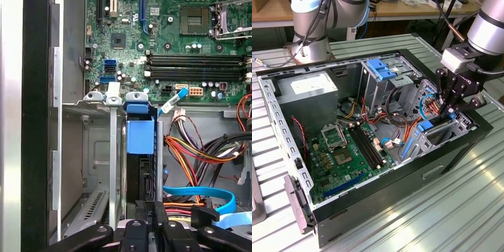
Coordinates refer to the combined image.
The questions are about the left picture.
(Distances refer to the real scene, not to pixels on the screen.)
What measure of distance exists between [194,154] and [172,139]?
0.037 meters

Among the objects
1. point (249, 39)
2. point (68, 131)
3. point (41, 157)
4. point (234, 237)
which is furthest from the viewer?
point (249, 39)

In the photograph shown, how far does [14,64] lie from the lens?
33.2 centimetres

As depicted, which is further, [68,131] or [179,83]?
[179,83]

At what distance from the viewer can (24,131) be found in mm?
149

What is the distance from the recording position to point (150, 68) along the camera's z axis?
0.959ft

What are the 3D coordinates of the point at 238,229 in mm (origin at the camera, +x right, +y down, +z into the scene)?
(125, 115, 221)

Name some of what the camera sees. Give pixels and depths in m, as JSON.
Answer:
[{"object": "disk", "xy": [141, 137], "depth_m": 0.161}]

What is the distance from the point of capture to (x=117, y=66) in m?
0.301

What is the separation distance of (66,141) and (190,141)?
158 millimetres

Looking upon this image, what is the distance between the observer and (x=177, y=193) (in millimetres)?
205

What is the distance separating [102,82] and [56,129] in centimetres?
15.8

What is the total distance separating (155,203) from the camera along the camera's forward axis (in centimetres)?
14.3

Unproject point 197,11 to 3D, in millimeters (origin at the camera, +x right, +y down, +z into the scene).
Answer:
(102, -165, 294)

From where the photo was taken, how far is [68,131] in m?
0.245

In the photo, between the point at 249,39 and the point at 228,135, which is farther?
the point at 249,39

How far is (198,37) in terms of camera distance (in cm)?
29.5

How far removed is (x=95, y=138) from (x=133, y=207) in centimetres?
16.8
